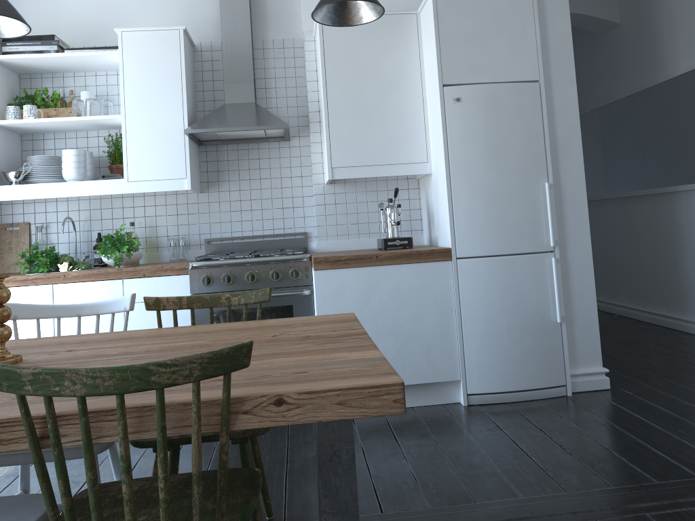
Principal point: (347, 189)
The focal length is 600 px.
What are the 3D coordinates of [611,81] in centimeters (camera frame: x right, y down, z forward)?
(255, -104, 578)

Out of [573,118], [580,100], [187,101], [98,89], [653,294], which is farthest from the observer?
[580,100]

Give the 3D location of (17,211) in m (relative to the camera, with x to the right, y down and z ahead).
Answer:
(-2.20, 0.15, 3.99)

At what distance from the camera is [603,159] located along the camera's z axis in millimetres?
5968

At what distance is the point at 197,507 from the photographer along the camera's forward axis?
111 centimetres

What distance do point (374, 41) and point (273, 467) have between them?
248 cm

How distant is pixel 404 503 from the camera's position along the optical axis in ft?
7.23

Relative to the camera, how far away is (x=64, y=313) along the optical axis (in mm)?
2213

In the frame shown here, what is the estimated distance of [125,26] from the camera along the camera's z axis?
4.14 metres

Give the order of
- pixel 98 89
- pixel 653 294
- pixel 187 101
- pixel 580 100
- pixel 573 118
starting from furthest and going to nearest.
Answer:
1. pixel 580 100
2. pixel 653 294
3. pixel 98 89
4. pixel 187 101
5. pixel 573 118

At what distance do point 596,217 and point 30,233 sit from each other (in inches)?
205

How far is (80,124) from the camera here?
383cm

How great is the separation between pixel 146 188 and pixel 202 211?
19.4 inches

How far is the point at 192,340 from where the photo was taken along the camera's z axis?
185 cm

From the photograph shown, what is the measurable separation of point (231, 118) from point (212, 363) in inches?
111

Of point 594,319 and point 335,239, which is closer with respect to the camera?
point 594,319

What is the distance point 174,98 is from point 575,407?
2933 millimetres

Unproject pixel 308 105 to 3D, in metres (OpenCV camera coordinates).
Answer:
(-0.27, -0.57, 4.07)

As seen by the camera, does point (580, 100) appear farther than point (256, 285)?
Yes

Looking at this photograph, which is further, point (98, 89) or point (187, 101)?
point (98, 89)

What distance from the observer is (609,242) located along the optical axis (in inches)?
236

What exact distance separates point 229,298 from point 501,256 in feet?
5.82

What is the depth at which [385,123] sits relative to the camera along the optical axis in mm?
3716
